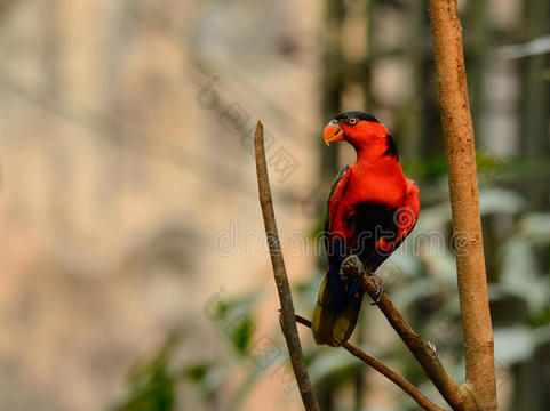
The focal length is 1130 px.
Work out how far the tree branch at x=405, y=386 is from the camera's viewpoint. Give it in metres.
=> Close to 1.21 meters.
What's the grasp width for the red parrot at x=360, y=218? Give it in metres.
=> 0.10 meters
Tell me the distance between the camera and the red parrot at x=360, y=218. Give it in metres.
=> 1.32 meters or so.
